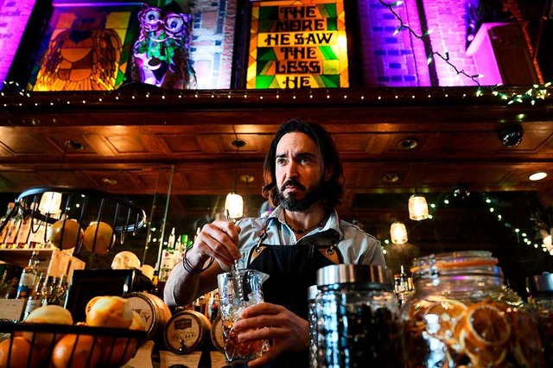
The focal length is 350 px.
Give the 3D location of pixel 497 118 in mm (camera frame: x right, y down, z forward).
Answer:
(2280, -674, 3592)

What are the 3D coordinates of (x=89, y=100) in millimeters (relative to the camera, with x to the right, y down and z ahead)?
(-2048, -913, 3807)

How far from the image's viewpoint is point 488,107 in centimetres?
356

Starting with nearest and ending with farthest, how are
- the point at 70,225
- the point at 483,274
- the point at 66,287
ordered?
the point at 483,274
the point at 70,225
the point at 66,287

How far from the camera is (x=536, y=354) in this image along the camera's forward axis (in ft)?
2.02

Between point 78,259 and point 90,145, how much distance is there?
2.47 meters

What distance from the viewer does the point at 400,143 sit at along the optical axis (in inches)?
158

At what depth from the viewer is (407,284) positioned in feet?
15.2

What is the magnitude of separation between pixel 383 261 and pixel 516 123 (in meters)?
3.04

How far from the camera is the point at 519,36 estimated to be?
4516 mm

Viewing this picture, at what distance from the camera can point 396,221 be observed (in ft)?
17.9

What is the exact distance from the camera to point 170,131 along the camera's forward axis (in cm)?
393

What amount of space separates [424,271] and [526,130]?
3.89 meters

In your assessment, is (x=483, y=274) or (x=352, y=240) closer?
(x=483, y=274)

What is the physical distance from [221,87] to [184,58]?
2.01 feet

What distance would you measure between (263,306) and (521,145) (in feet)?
14.0

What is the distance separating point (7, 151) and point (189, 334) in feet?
12.6

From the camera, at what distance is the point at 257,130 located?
12.6 ft

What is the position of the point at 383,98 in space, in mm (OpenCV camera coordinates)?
(1125, -897, 3666)

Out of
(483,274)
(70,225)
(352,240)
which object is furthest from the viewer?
(70,225)

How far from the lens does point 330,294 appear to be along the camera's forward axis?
649 mm

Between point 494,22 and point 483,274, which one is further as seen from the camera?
point 494,22

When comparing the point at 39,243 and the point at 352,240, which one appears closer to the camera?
the point at 352,240
